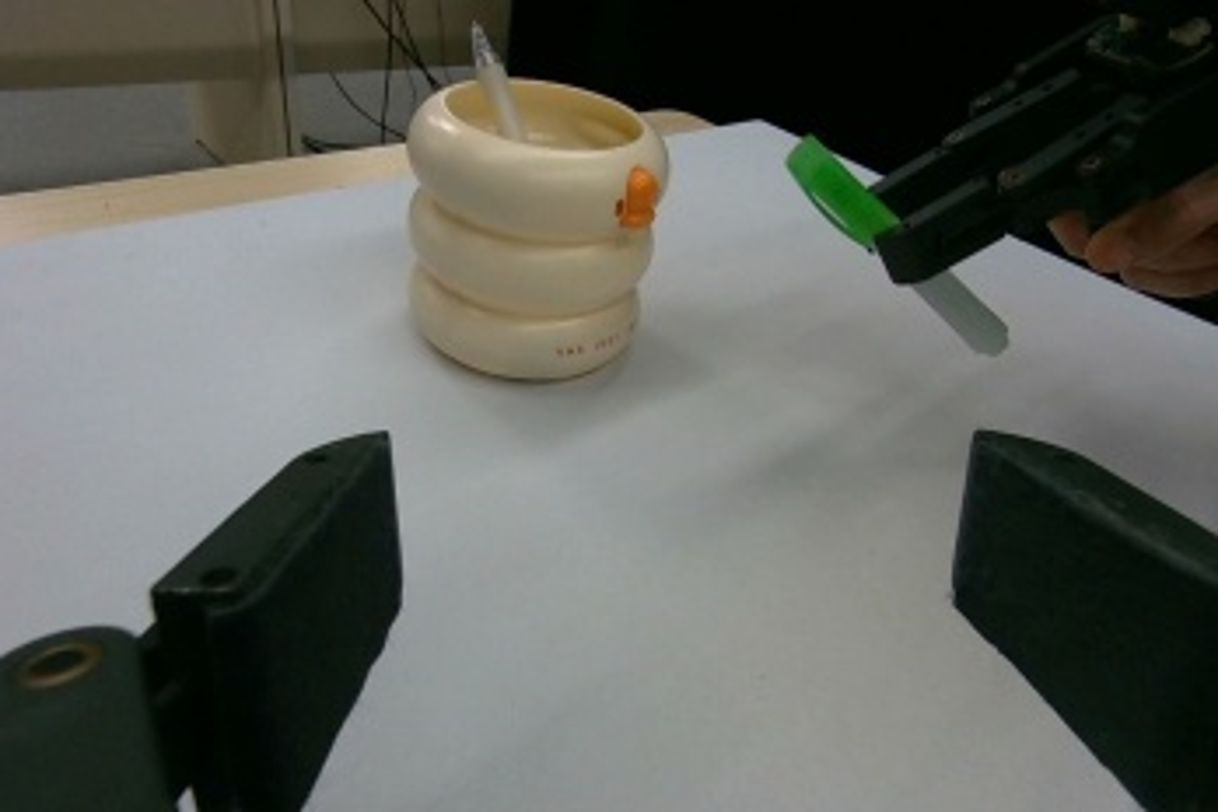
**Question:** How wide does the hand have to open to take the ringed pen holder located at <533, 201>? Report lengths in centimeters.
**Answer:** 9.3

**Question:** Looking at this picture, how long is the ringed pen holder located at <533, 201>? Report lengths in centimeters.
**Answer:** 13.1

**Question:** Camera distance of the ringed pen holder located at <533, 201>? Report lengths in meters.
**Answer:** 0.266

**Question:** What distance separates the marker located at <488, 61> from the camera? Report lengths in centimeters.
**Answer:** 30.5

